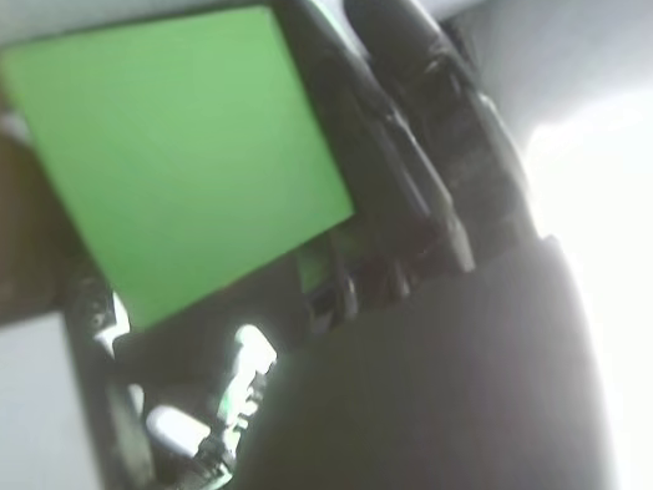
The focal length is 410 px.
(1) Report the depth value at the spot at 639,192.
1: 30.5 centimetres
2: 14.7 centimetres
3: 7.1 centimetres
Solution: 1
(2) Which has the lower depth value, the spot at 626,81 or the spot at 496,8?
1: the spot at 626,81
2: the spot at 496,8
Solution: 1
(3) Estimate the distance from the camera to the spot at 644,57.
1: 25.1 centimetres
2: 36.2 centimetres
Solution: 1
